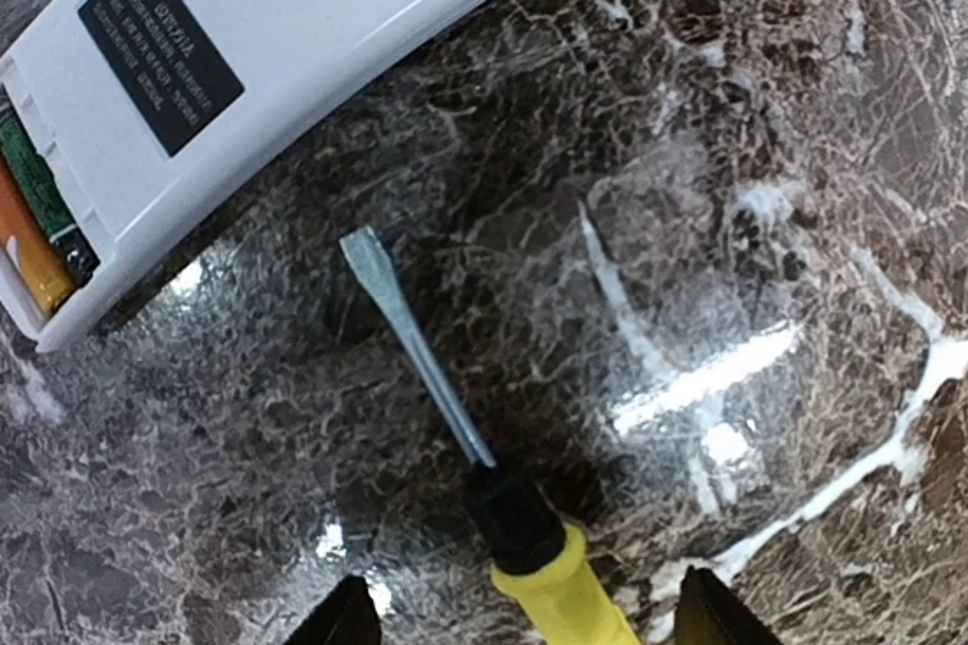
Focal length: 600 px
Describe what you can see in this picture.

A flathead screwdriver lies on a shiny, marble-patterned surface, with its handle running off the bottom of the view. In the upper left is part of a white device with an open compartment holding batteries and a dark label on its casing. Two dark gripper tips show at the bottom edge.

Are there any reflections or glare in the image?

Yes, bright lights are reflected as white glare spots on the glossy surface.

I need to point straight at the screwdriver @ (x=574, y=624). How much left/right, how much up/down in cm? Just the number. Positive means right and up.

0.9, -1.5

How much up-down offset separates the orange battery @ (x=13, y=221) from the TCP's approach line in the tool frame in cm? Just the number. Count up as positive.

6.2

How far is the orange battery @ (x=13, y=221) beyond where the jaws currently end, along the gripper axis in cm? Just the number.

2.2

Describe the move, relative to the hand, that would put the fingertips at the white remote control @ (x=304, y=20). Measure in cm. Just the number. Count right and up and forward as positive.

-3.6, 9.1, 3.1

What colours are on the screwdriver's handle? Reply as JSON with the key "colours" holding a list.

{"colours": ["yellow", "black"]}

